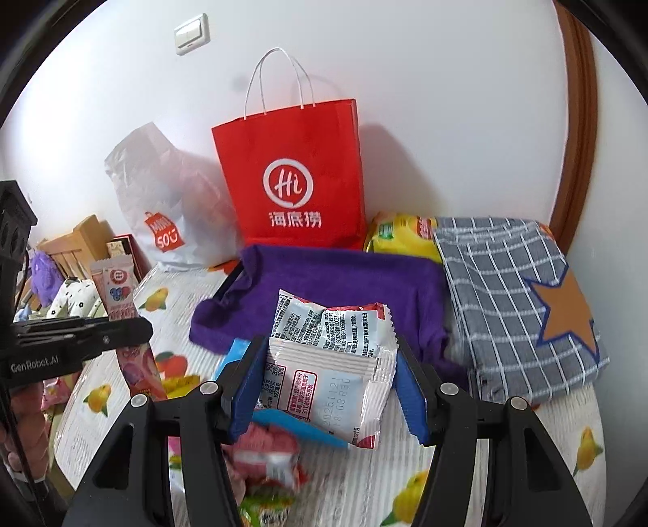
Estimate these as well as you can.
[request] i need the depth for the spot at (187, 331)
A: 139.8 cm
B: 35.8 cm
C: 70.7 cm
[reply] B
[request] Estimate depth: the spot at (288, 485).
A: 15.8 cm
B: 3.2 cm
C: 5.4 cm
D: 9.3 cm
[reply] A
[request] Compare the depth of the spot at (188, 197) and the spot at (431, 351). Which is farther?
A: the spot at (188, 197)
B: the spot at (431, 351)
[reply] A
